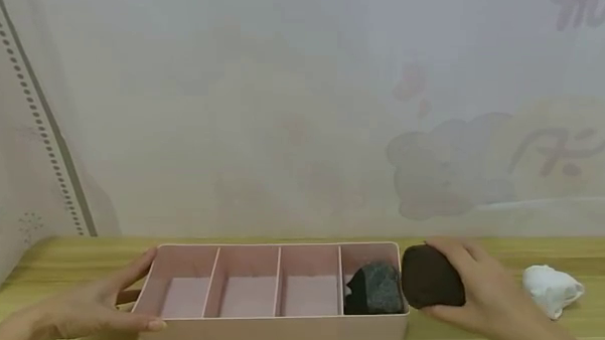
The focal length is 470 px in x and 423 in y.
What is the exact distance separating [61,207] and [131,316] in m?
0.257

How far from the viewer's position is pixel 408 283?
0.437 m

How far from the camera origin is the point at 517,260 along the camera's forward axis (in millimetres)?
619

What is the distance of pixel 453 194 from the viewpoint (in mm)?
606

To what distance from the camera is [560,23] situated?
0.487m

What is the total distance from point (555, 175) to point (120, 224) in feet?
1.949

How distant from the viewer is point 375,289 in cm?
51.2

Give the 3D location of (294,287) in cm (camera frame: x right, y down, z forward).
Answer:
(-1.0, 16.4, 58.3)

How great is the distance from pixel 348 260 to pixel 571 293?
27.4cm

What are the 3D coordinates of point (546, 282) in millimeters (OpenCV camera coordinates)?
(290, 149, 524)

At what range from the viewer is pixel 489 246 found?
0.654 m

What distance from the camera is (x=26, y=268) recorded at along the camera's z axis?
0.634m

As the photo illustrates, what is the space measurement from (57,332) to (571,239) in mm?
656

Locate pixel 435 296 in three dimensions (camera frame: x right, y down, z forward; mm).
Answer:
(123, 130, 416)

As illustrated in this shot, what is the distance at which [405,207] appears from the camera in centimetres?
61.3

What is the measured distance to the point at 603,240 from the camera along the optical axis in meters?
0.654
